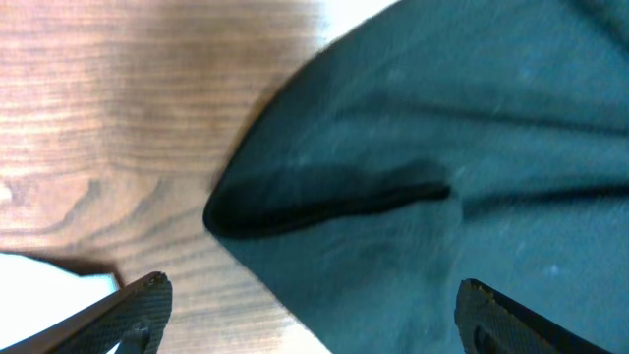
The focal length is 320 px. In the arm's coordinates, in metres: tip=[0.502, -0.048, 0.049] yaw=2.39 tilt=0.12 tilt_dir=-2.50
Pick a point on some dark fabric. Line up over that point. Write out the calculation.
Dark fabric: pixel (427, 173)
Spot straight below the gripper: (311, 214)
Error right in the picture: about 0.050 m
Error up in the picture: about 0.020 m
Picture right, in the arm's axes = (cos(yaw), sin(yaw)) = (cos(2.39), sin(2.39)) = (-0.731, 0.683)
Picture up, in the arm's axes = (-sin(yaw), cos(yaw)) = (-0.683, -0.731)
Move = error right * picture right + error up * picture up = 0.050 * (-0.731, 0.683) + 0.020 * (-0.683, -0.731) = (-0.050, 0.020) m
Goal = tip + move = (0.502, -0.048) + (-0.050, 0.020) = (0.452, -0.028) m
Distance to move = sqrt((-0.050)^2 + 0.020^2) = 0.054 m
Lined up to begin with (within 0.02 m)? 0.054 >= 0.02, so no
